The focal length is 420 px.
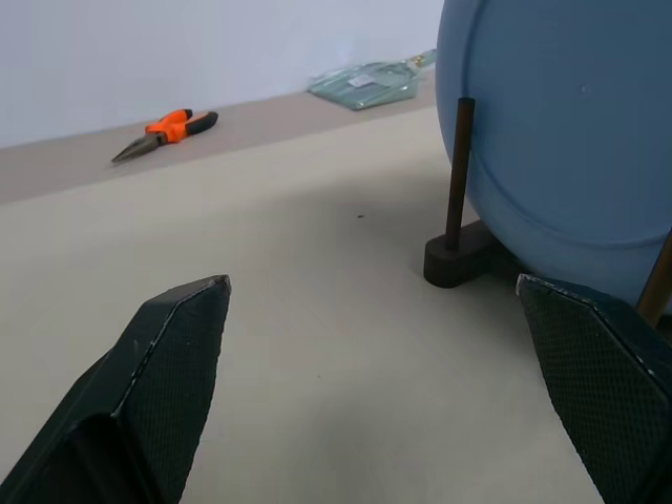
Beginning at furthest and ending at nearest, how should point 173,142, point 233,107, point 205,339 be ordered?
1. point 233,107
2. point 173,142
3. point 205,339

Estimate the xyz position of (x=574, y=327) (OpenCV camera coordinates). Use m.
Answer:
(0.045, 0.014, 0.078)

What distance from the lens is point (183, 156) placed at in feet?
1.348

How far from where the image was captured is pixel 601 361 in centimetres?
7.0

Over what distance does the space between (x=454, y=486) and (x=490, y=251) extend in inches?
4.90

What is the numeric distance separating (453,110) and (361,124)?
0.958 feet

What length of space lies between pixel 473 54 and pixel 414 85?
0.414 metres

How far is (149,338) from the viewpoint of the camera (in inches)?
2.60

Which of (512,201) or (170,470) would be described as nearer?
(170,470)

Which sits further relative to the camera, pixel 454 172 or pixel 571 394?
pixel 454 172

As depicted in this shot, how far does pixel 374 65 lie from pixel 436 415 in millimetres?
573

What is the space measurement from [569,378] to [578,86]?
4.44 inches

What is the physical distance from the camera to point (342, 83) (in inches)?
22.92

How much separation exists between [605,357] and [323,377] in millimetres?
116

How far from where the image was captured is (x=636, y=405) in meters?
0.062

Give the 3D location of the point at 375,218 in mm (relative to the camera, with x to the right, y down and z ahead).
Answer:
(27, -24, 281)

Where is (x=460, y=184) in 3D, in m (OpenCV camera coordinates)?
(0.058, -0.033, 0.191)

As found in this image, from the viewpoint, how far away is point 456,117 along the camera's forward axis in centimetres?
18.6

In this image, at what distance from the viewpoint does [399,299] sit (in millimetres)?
212

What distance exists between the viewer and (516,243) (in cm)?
19.1

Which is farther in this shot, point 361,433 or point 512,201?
point 512,201

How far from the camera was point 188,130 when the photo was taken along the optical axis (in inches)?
18.26

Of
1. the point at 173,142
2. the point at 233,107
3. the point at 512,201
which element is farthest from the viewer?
the point at 233,107
